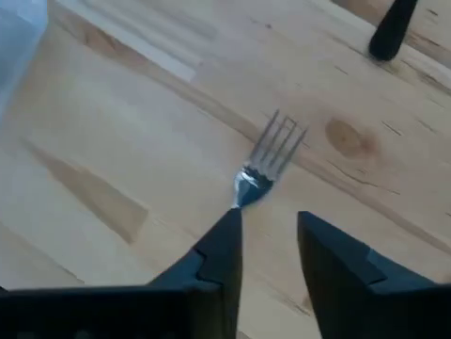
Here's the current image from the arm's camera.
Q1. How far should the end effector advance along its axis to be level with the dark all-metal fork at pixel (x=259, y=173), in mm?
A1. Approximately 93 mm.

